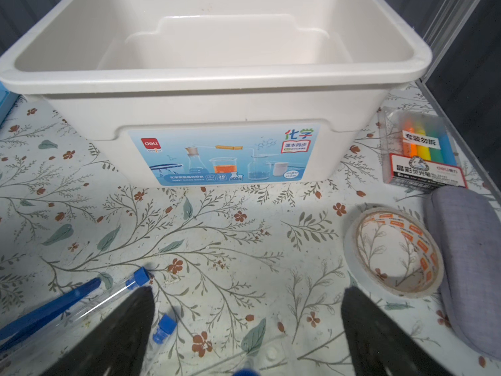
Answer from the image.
Prompt: The white box seen at [188, 82] stays where it is. Does the grey case seen at [488, 309] need to be moved left or right to reach it?
Response: left

Prompt: With the white box seen at [188, 82] as the fixed target, is the grey case seen at [488, 309] moved down or up in the image?
Response: up

Prompt: Looking at this image, if the gripper moves 20 centimetres forward, will the fingertips stop short of the white box seen at [188, 82]?
Response: no

